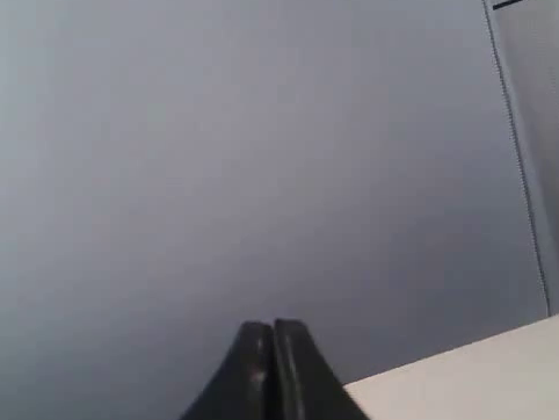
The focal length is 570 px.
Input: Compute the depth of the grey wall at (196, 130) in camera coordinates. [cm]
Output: around 79.6 centimeters
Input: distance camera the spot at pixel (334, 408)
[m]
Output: around 0.082 meters
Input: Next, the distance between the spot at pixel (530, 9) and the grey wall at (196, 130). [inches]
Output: around 19.5 inches
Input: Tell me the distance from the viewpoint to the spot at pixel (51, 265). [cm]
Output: around 81.0 centimeters
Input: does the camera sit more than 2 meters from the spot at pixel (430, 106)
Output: no
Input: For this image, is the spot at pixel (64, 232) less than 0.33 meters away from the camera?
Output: no
